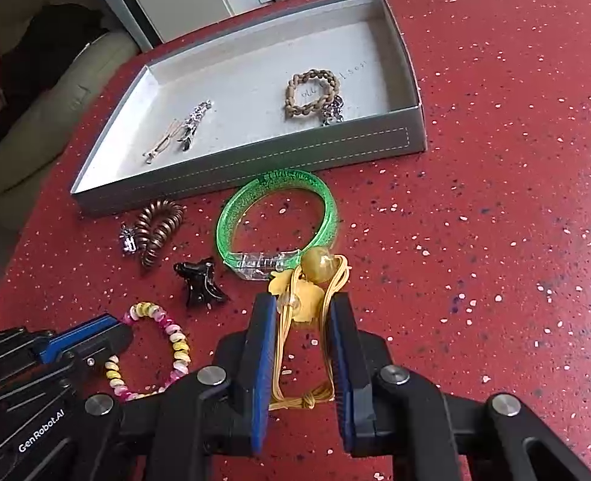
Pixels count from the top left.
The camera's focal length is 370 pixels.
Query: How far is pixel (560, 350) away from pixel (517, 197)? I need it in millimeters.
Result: 89 mm
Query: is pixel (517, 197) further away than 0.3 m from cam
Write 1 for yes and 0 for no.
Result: 0
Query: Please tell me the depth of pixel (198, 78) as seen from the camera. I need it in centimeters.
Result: 38.3 cm
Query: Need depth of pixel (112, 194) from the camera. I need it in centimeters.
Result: 27.5 cm
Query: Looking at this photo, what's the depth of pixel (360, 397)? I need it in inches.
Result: 2.8 in
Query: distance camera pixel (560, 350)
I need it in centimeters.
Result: 13.3 cm
